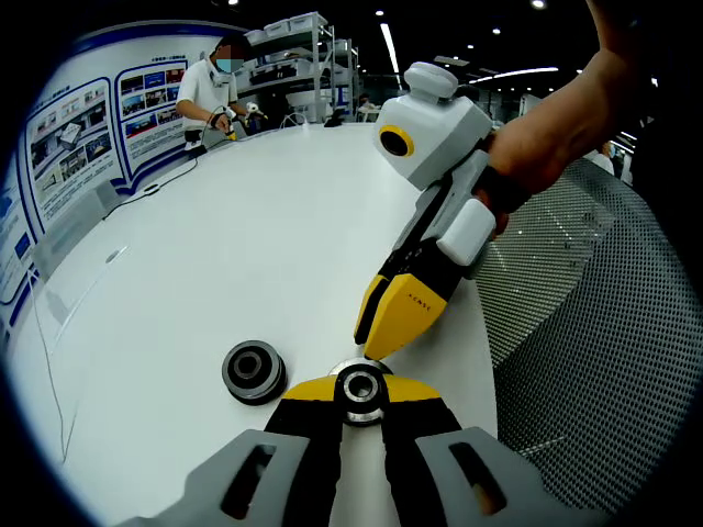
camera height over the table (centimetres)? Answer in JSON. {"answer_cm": 14.8}
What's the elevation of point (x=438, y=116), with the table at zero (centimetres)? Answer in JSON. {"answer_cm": 14.2}
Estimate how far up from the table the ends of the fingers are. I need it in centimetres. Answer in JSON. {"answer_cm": 2.8}
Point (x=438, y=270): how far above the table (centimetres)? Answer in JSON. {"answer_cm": 7.2}
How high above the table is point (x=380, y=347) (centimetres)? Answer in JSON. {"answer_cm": 3.9}
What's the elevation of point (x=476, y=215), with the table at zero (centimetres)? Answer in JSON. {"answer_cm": 9.9}
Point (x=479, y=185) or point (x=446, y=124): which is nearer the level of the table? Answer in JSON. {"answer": "point (x=479, y=185)"}
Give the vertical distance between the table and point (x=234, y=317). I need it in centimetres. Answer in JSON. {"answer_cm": 0.0}
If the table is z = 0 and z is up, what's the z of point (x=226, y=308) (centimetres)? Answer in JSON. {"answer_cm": 0.0}
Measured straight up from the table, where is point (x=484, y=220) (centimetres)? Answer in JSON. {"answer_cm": 9.7}
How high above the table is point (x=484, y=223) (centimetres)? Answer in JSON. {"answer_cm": 9.6}
